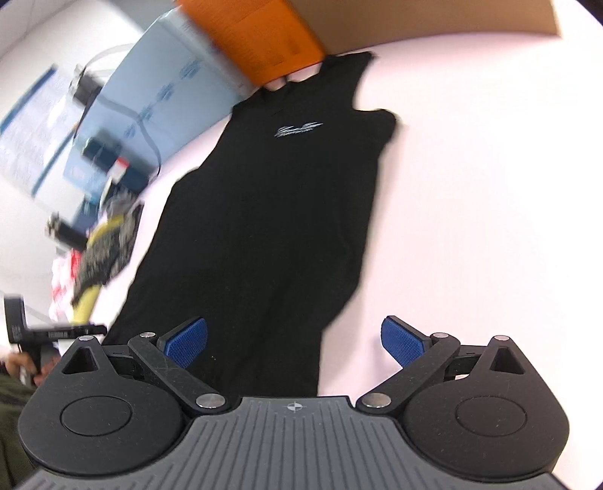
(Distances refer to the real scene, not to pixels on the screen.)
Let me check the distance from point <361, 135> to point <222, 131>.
about 38.2 centimeters
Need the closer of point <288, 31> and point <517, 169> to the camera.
point <517, 169>
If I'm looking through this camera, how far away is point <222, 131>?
about 54.4 centimeters
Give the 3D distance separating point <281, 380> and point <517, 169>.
about 24.5 centimeters
